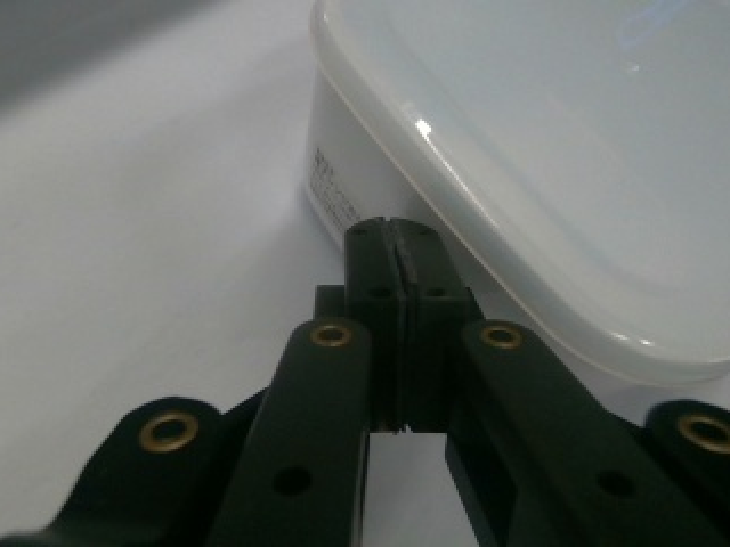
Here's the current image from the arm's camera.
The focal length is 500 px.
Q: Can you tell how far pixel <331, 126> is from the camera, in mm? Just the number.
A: 114
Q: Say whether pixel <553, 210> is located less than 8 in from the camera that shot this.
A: yes
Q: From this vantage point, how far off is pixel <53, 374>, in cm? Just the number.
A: 11.8
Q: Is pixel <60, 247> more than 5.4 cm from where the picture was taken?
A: yes
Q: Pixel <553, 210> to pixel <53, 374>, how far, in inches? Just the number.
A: 4.7
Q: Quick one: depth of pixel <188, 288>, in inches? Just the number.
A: 5.3
